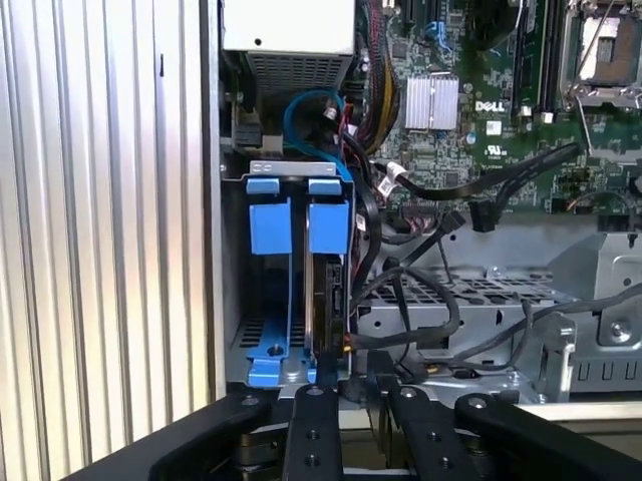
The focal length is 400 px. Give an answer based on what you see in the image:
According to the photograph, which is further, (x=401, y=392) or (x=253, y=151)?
(x=253, y=151)

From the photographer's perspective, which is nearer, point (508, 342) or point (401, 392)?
point (401, 392)

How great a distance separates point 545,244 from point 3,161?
49.1 centimetres

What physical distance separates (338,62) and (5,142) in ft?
1.00

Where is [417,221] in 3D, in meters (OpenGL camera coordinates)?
(0.084, 0.020, -0.345)

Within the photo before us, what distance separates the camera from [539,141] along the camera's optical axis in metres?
0.35

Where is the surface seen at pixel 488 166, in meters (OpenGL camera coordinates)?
(0.147, 0.069, -0.349)

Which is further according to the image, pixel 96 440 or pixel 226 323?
pixel 96 440

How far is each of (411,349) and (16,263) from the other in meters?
0.34

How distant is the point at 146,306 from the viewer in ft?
1.18

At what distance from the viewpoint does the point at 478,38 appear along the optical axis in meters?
0.30

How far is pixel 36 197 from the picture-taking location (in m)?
0.34

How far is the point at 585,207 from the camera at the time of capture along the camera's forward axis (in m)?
0.36

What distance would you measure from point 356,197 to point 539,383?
16.8cm

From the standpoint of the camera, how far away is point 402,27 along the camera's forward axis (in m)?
0.33

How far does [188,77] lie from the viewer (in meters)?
0.34

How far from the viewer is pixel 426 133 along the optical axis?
0.34m

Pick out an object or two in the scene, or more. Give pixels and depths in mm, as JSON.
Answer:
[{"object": "perforated grey metal cage", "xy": [482, 302], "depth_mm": 291}, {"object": "disk", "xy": [326, 302], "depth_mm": 221}]
